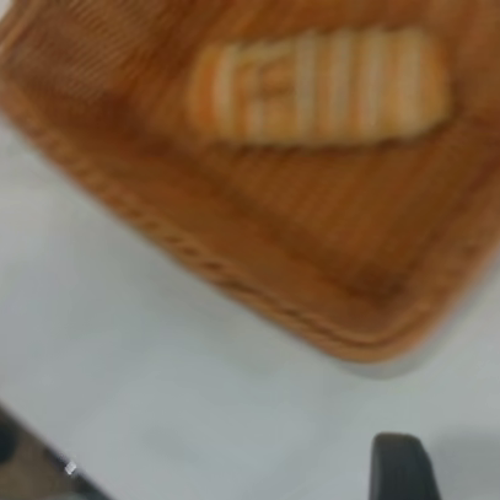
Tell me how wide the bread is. 2.4 inches
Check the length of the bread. 5.7 inches
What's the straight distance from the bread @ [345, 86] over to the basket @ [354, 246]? 3.5 inches
